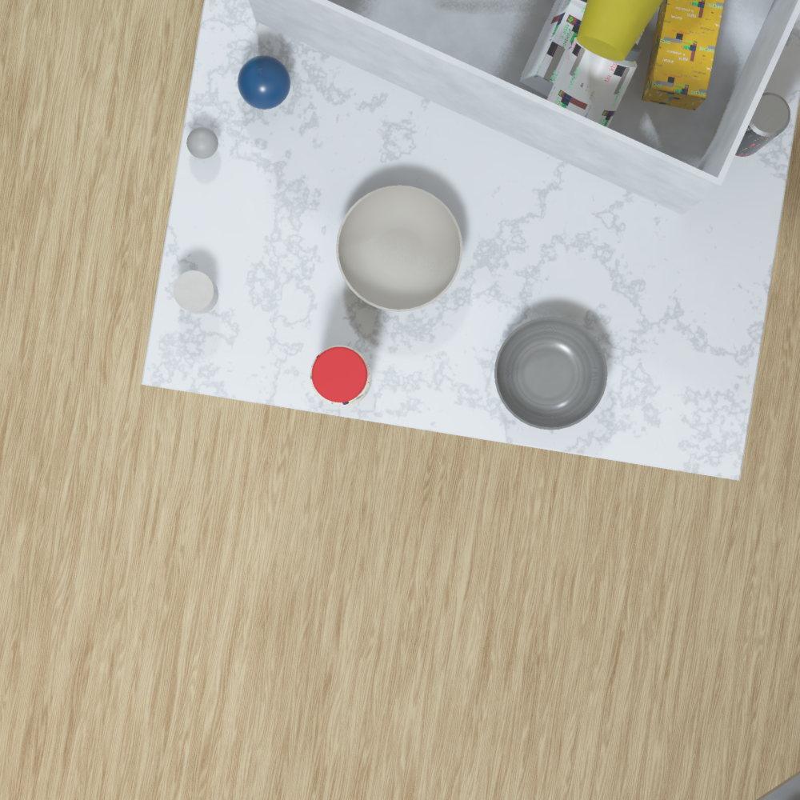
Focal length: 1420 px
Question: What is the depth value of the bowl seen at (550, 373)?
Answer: Approx. 1.81m.

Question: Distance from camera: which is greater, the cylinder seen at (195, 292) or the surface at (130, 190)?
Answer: The surface at (130, 190).

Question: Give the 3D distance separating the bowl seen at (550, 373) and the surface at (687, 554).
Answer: Approx. 1.04m.

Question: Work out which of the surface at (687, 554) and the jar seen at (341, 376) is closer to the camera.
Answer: The jar seen at (341, 376).

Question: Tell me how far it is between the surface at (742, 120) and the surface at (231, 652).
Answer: Approx. 1.54m.

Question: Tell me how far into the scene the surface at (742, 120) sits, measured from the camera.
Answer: Approx. 1.61m.

